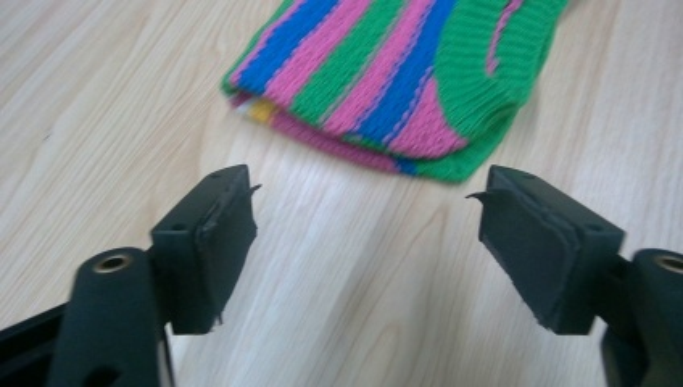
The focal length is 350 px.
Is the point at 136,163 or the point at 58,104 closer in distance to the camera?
the point at 136,163

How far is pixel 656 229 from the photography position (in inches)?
4.97

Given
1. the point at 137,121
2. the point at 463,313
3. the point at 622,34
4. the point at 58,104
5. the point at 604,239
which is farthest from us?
the point at 58,104

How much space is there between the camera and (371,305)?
0.438 ft

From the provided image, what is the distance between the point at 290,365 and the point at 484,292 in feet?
0.251

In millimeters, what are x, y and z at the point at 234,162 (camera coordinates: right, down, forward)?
(-53, -16, 173)

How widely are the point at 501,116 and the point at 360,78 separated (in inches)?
2.63

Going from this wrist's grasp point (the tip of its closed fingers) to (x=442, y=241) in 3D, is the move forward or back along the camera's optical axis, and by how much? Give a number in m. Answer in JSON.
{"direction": "forward", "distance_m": 0.027}

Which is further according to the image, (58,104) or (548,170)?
(58,104)

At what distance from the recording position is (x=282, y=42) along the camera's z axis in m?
0.183

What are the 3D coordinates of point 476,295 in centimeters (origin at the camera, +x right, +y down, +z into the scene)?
(4.9, 3.8, 12.8)

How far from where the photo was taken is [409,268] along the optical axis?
0.136 m

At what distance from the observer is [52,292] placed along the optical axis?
0.542ft

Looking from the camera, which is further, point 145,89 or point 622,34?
point 145,89

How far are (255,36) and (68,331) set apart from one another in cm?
17.7

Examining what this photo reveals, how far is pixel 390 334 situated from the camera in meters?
0.128

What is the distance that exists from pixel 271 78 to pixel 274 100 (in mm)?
13

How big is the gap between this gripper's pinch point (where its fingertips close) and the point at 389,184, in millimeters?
42

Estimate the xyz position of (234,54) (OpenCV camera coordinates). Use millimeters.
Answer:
(-64, -83, 207)

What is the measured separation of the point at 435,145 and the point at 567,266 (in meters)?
0.085

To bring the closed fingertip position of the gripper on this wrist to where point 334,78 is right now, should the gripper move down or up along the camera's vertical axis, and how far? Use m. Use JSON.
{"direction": "up", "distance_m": 0.058}

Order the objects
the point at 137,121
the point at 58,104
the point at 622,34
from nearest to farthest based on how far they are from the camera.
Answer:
1. the point at 622,34
2. the point at 137,121
3. the point at 58,104

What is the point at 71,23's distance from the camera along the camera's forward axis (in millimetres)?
257

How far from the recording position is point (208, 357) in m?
0.137

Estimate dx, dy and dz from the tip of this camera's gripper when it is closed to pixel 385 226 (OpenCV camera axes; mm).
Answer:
(8, 12, 33)

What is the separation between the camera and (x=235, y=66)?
0.184 m

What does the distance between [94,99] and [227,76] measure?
0.098 metres
